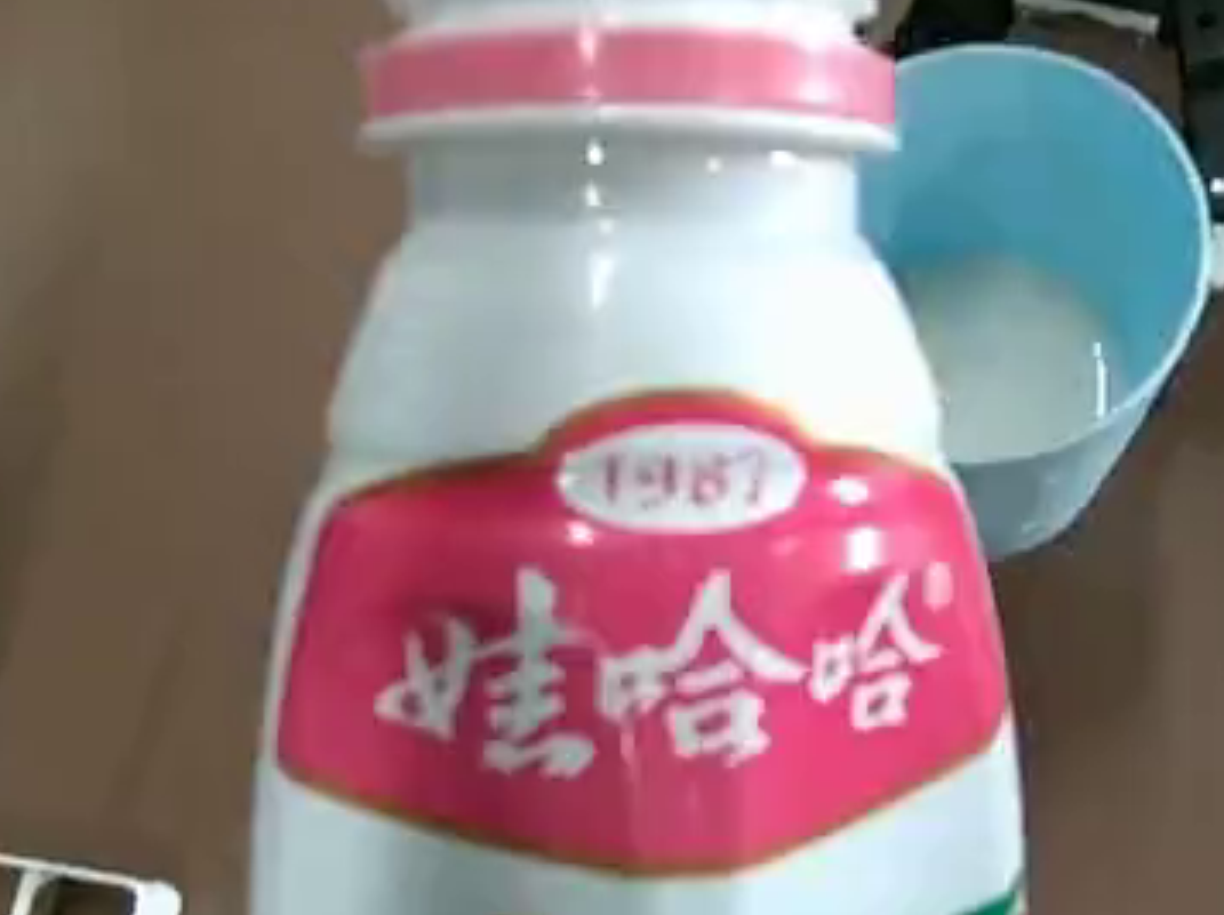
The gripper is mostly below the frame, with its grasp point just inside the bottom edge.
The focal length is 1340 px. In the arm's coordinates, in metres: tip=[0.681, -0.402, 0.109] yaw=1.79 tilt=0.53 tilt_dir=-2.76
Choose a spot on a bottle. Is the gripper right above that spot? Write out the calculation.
Bottle: pixel (639, 762)
Where the gripper would land: (721, 902)
Error right in the picture ~ 0.009 m (measured in the arm's xy plane; from this camera angle, the point appears left of the landing spot)
Error up in the picture ~ 0.002 m
Picture right, in the arm's axes = (cos(yaw), sin(yaw)) = (cos(1.79), sin(1.79)) = (-0.217, 0.976)
Picture up, in the arm's axes = (-sin(yaw), cos(yaw)) = (-0.976, -0.217)
Move = error right * picture right + error up * picture up = 0.009 * (-0.217, 0.976) + 0.002 * (-0.976, -0.217) = (-0.004, 0.008) m
Target = tip + move = (0.681, -0.402) + (-0.004, 0.008) = (0.677, -0.394) m
Length of the move = sqrt((-0.004)**2 + 0.008**2) = 0.009 m
Lined up (within 0.02 m)? 0.009 < 0.02, so yes
